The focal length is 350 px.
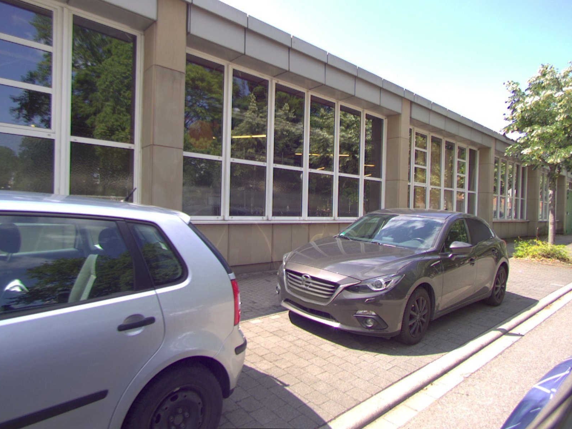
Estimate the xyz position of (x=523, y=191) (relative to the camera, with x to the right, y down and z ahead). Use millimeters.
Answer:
(13236, -1264, 20916)

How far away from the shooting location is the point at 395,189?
11.0 meters

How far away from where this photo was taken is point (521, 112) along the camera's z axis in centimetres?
1081

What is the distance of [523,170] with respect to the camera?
68.4 ft

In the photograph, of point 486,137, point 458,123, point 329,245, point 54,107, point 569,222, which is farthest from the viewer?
point 569,222

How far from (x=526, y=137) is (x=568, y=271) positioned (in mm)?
3697

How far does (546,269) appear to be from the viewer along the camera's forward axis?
9820 mm

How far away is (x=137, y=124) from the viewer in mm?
5846

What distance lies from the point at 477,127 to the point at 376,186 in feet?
20.6

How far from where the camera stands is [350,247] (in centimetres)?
441

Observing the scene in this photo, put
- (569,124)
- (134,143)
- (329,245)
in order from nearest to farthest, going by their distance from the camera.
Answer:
(329,245) < (134,143) < (569,124)

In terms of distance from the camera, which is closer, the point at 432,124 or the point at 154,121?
the point at 154,121

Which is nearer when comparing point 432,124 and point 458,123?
point 432,124

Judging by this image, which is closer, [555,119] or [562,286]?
[562,286]

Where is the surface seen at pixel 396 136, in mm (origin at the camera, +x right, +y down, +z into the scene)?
(3293, -2273, 10934)

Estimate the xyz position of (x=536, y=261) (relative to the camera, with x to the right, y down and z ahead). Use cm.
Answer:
(726, 133, 1092)

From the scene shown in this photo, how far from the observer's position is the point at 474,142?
51.8ft

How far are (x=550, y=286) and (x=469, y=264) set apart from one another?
3.88 metres

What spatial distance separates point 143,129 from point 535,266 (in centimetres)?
1050

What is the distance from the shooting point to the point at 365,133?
405 inches

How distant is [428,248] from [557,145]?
929 centimetres

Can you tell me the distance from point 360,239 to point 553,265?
8343 mm

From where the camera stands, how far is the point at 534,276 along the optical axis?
8577 mm
